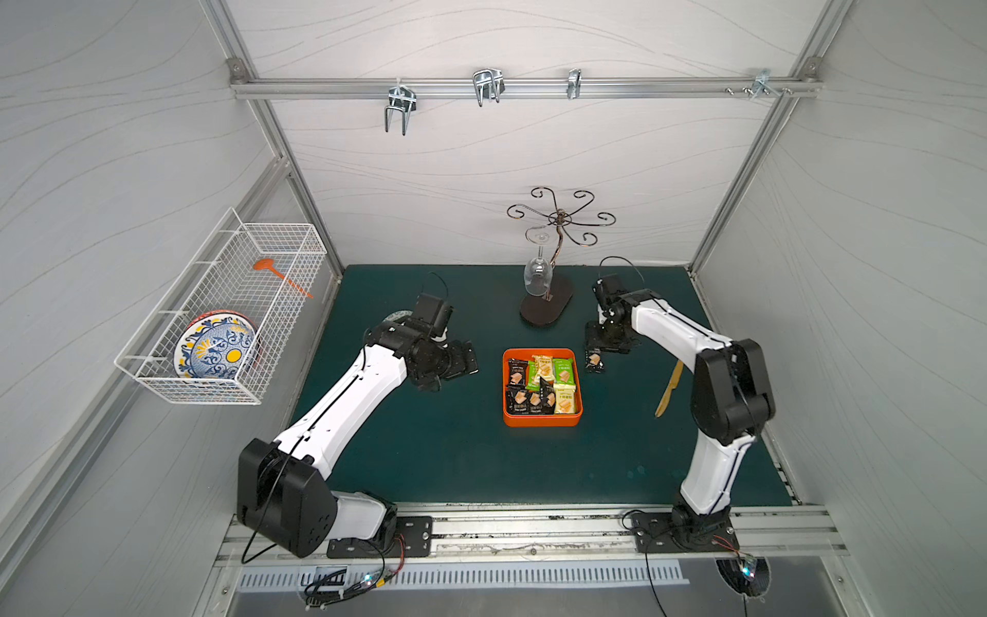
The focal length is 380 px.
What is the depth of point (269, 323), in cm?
62.5
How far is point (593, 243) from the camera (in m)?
0.824
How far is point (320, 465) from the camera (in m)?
0.420
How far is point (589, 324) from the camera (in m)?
0.889
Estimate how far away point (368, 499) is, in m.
0.621
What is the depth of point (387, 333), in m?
0.571
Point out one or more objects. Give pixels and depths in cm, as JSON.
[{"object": "metal glass holder stand", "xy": [561, 294], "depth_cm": 114.7}, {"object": "clear wine glass", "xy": [537, 277], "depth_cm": 94.1}, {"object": "orange spatula", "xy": [266, 264], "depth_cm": 79.2}, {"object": "green cookie packet", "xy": [563, 368], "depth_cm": 96.7}, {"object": "black cookie packet in box", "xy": [517, 399], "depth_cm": 90.6}, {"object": "black cookie packet", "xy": [547, 387], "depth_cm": 92.1}]
